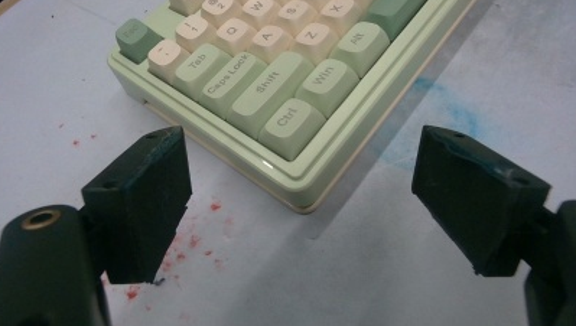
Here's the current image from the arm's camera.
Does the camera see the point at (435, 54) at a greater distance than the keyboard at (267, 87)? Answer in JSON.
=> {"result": true}
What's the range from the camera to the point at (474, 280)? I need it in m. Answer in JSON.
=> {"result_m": 0.104}
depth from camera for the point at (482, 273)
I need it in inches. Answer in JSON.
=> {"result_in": 3.0}
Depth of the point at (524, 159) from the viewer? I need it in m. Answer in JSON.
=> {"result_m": 0.119}
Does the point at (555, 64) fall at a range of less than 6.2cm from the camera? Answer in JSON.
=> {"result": false}
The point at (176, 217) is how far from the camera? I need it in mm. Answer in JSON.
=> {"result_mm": 94}
